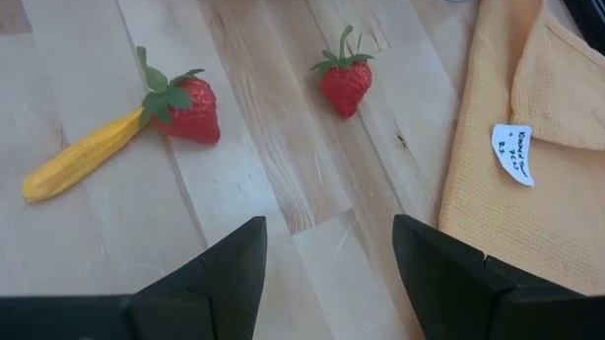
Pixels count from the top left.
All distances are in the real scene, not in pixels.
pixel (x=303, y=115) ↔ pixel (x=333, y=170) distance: 0.040 m
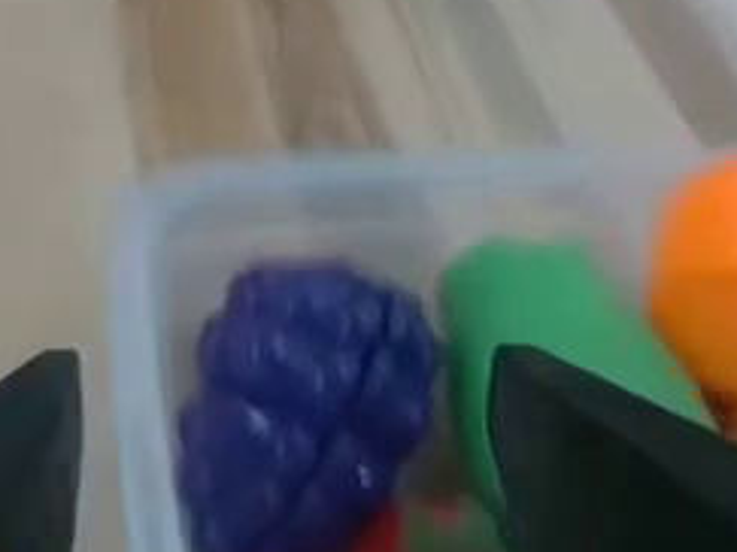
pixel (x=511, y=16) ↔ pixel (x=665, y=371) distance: 0.185 m
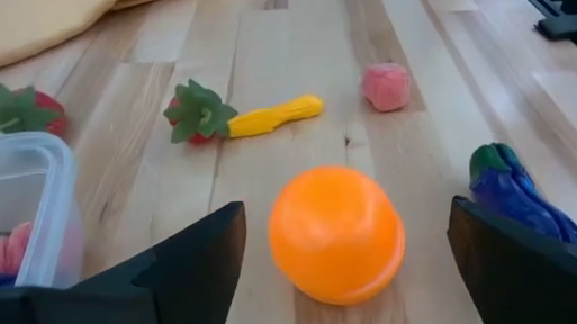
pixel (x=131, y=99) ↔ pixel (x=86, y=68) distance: 0.064 m
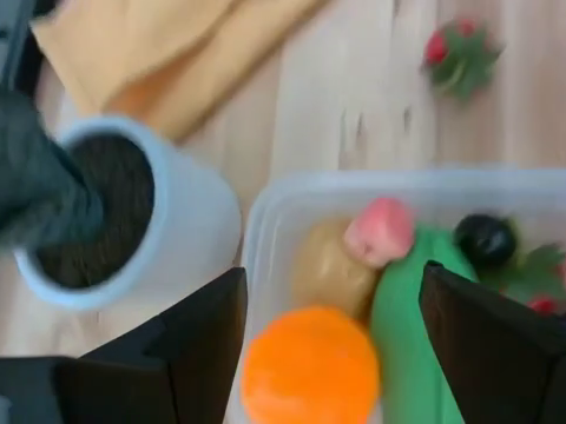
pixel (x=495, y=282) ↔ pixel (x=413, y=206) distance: 0.046 m
